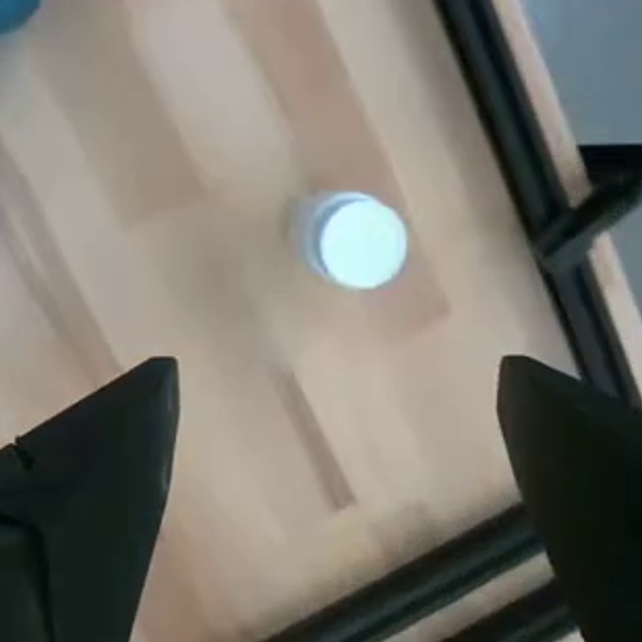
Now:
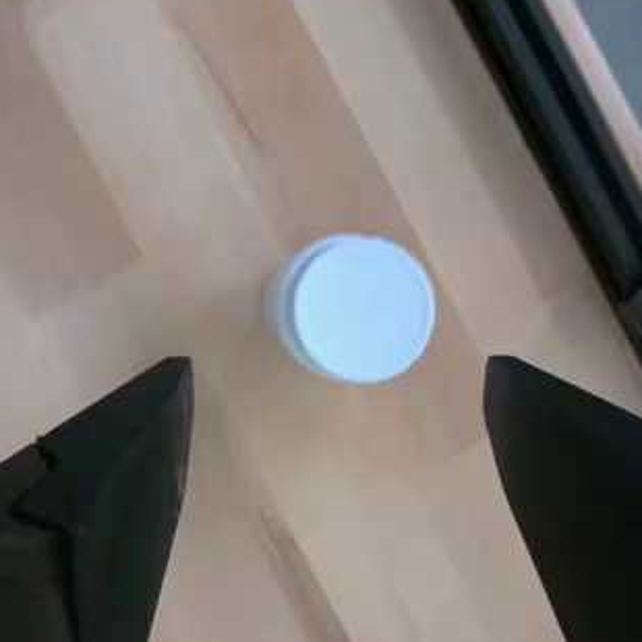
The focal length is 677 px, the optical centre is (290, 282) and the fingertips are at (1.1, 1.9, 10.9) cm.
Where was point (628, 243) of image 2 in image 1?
[540, 198]
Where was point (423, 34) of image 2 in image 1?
[411, 29]
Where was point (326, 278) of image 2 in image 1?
[343, 227]
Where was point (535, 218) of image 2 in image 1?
[479, 173]
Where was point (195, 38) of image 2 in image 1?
[247, 30]
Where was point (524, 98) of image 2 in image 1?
[479, 83]
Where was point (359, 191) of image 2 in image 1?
[359, 149]
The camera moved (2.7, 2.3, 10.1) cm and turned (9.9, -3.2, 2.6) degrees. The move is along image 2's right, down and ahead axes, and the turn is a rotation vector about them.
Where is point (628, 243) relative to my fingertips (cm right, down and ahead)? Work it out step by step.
Same point in image 1: (540, 198)
Lens distortion: small
Corrected for the turn = (540, 198) rotated by (-9.9, 3.2, -2.6) degrees = (580, 303)
Parallax in y = 303 - 243 = 60 px
Pixels from centre = 303 - 282 = 21 px
Depth = (focal length × move down - pixels from centre × move ahead) / parallax = (677 × 2.3 - 21 × 10.1) / 60 = (1557.1 - 212.1) / 60 = 1345 / 60 = 22.4 cm
Right of the camera = (x - centre x) × depth / focal length = (628 - 290) × 22.4 / 677 = 11.2 cm
Down from the camera = (y - centre y) × depth / focal length = (243 - 282) × 22.4 / 677 = -1.3 cm
From the fingertips = (right, down, depth) - fingertips = (11.2, -1.3, 22.4) - (1.1, 1.9, 10.9) = (10.1, -3.2, 11.5) cm
If I closed now, would that point be between the fingertips? no
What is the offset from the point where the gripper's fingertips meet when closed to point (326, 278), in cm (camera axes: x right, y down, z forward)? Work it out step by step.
Same point in image 1: (343, 227)
Lens distortion: small
Corrected for the turn = (343, 227) rotated by (-9.9, 3.2, -2.6) degrees = (381, 341)
Parallax in y = 341 - 278 = 63 px
Pixels from centre = 341 - 282 = 59 px
Depth = (focal length × move down - pixels from centre × move ahead) / parallax = (677 × 2.3 - 59 × 10.1) / 63 = (1557.1 - 595.9) / 63 = 961.2 / 63 = 15.3 cm
Right of the camera = (x - centre x) × depth / focal length = (326 - 290) × 15.3 / 677 = 0.8 cm
Down from the camera = (y - centre y) × depth / focal length = (278 - 282) × 15.3 / 677 = -0.1 cm
From the fingertips = (right, down, depth) - fingertips = (0.8, -0.1, 15.3) - (1.1, 1.9, 10.9) = (-0.3, -2.0, 4.4) cm
If I closed now, would that point be between the fingertips? no
